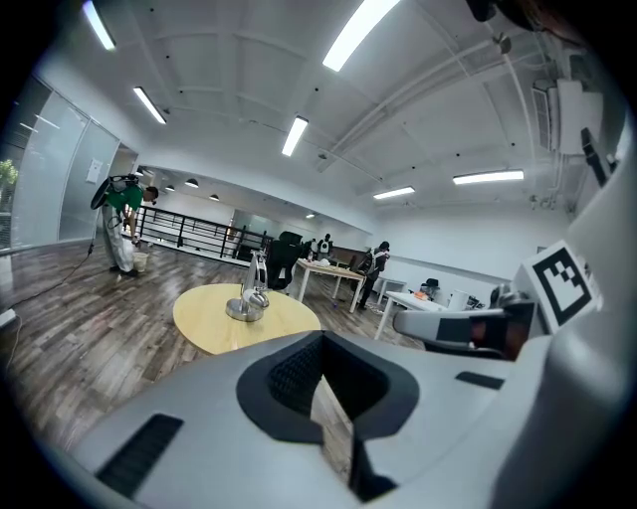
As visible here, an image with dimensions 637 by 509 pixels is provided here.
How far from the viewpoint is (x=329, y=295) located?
3.513 meters

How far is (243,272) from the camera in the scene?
10.800 ft

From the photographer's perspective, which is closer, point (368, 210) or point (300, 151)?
point (300, 151)

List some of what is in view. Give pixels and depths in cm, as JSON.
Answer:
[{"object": "lamp", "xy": [248, 296], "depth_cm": 47.2}]

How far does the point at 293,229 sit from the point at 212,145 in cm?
422.1

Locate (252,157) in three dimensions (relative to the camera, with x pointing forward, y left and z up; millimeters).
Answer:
(3506, 1911, 2723)

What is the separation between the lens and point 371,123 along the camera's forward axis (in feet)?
7.173

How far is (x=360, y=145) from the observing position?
282.8 centimetres

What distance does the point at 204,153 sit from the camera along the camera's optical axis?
298.9 centimetres

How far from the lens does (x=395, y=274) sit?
4448 millimetres

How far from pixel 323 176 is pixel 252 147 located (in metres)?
2.276

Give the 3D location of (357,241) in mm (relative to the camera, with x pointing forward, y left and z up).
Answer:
(6075, -1496, 608)

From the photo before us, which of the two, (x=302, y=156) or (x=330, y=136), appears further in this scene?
(x=302, y=156)

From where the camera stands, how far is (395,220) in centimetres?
479.0

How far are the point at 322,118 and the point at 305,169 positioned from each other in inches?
70.36

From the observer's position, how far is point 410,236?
4.208 m

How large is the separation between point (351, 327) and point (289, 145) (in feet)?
11.319

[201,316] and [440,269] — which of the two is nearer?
[201,316]
